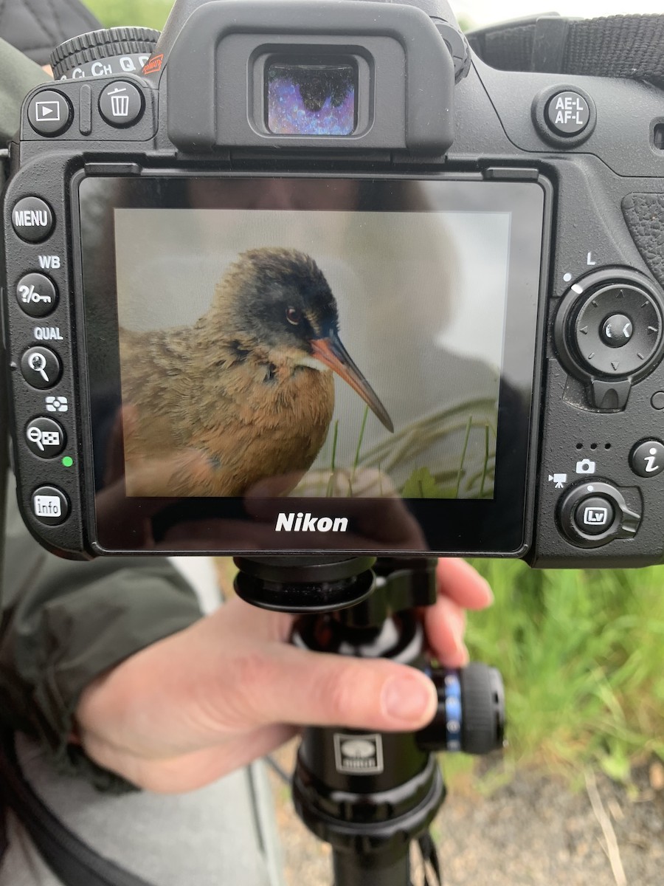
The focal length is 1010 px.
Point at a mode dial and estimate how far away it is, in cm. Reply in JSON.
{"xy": [103, 53], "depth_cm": 17.5}
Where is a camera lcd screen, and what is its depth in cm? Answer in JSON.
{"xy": [313, 358], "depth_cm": 17.1}
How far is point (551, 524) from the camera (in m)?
0.173
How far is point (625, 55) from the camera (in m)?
0.167
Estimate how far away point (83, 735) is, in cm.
24.5
